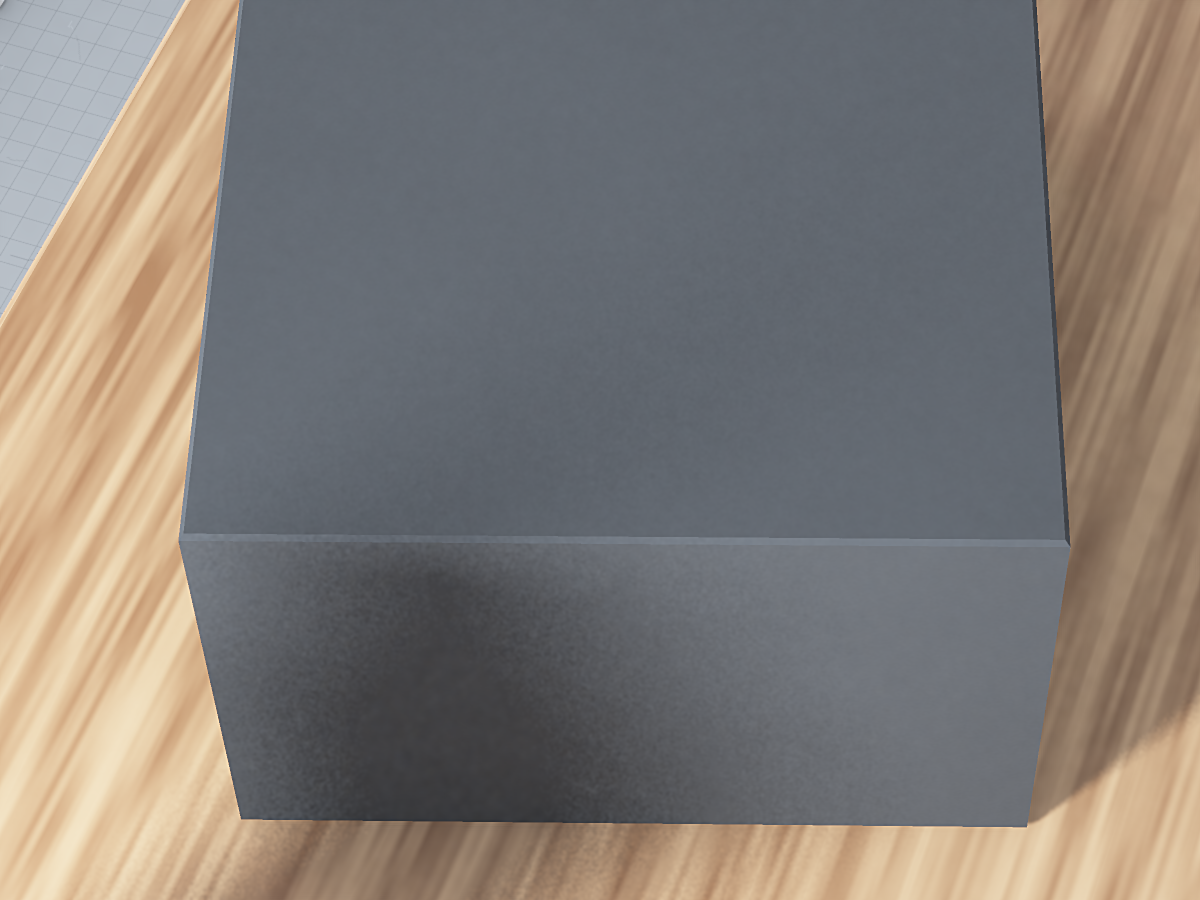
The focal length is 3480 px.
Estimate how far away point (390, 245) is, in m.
0.558
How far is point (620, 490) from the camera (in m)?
0.529
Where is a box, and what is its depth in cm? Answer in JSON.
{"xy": [631, 413], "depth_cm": 53.8}
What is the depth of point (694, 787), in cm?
58.5
